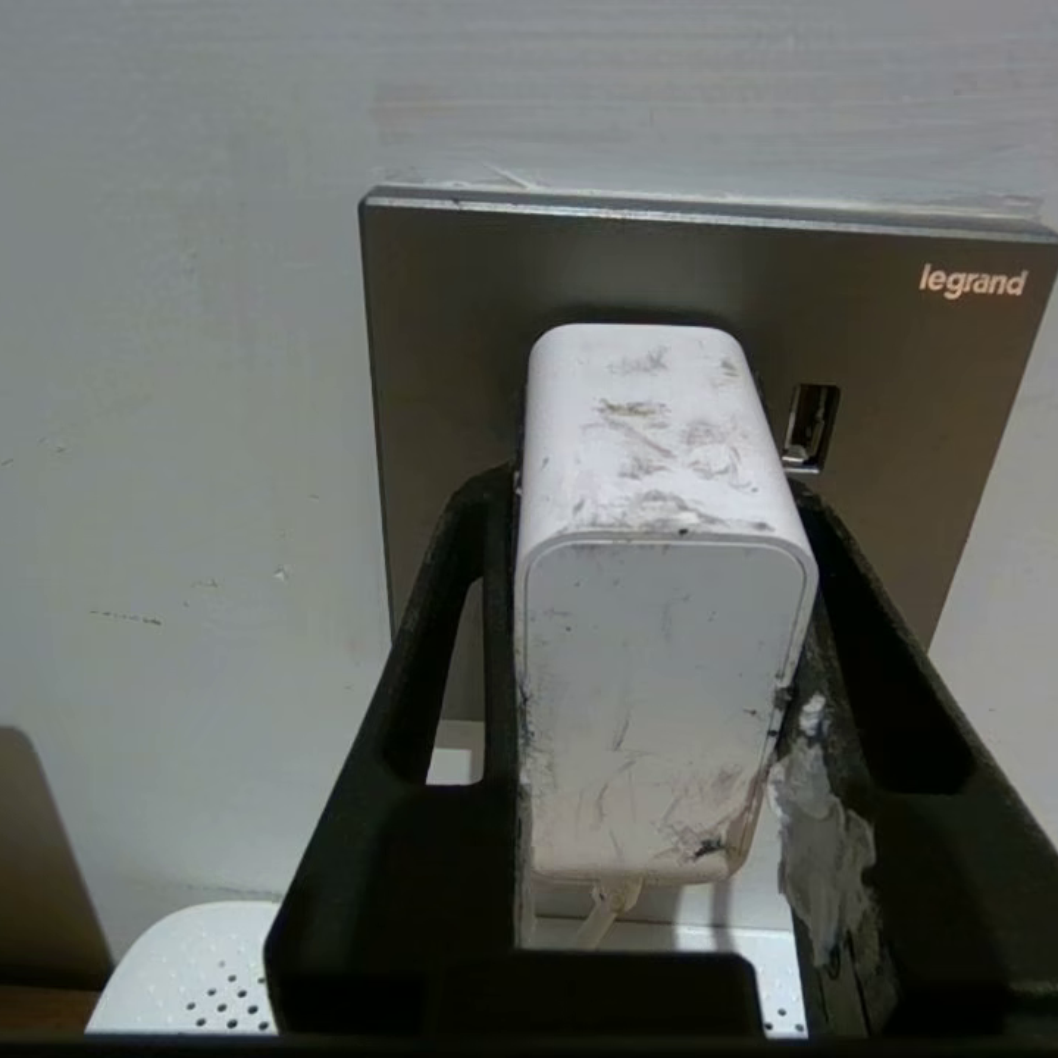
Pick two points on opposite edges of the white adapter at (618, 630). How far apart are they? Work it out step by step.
Physical span ~ 2.9 cm
Opposite edges: (515, 627), (806, 637)
Span in pixels = sqrt((806 - 515)**2 + (637 - 627)**2) = 291 px
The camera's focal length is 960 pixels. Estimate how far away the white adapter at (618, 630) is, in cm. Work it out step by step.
Distance = focal length * physical span / span in pixels = 960 * 2.9 / 291 = 9.6 cm
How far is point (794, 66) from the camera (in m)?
0.12
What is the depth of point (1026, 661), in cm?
16.6
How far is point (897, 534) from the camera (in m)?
0.15
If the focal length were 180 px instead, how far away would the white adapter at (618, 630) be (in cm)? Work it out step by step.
Distance = focal length * physical span / span in pixels = 180 * 2.9 / 291 = 1.8 cm
